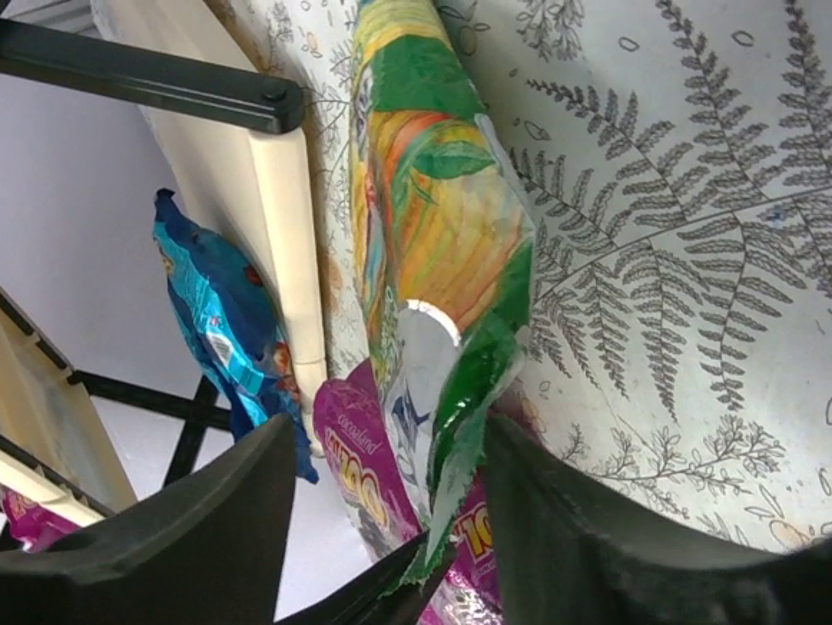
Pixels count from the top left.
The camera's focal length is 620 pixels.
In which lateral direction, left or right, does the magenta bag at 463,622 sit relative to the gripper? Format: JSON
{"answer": "right"}
